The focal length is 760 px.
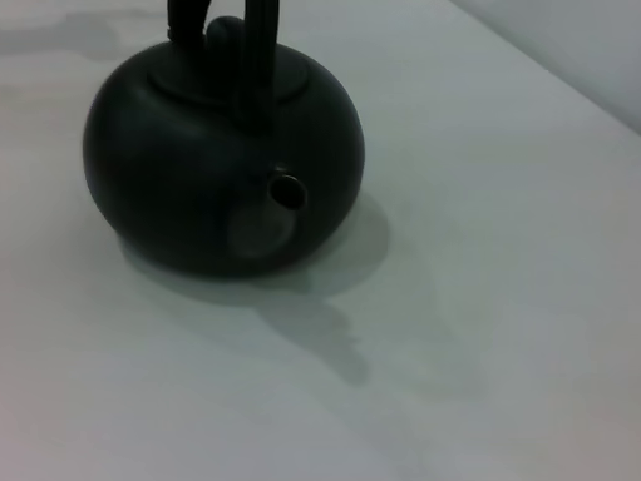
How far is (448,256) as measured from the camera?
381 millimetres

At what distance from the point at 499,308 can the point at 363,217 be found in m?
0.091

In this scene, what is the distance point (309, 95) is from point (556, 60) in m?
0.303

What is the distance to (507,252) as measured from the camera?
0.386 meters

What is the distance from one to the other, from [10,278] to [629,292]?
0.289 m

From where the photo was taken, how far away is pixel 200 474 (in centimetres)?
26.9

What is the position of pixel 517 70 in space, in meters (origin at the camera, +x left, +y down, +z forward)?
(-0.145, -0.125, 0.565)

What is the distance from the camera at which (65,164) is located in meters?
0.423

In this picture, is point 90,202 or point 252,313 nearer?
point 252,313

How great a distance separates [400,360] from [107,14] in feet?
1.348

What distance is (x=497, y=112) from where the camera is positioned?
50.9 centimetres

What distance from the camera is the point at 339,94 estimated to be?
34.9cm

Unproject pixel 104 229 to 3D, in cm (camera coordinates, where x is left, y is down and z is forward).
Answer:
(10.7, -0.5, 37.8)

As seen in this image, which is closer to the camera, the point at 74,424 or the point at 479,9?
the point at 74,424

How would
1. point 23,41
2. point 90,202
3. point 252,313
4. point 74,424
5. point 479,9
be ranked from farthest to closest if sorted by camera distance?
point 479,9, point 23,41, point 90,202, point 252,313, point 74,424

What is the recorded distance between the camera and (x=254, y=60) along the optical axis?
0.294 m

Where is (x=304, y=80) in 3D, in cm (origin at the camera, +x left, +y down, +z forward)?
(0.7, -7.0, 33.3)

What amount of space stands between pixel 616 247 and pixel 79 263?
10.58 inches

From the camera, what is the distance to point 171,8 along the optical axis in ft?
1.131

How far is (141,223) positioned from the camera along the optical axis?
0.323 metres

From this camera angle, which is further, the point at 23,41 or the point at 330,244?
the point at 23,41

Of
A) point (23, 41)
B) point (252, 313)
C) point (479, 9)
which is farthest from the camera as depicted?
point (479, 9)
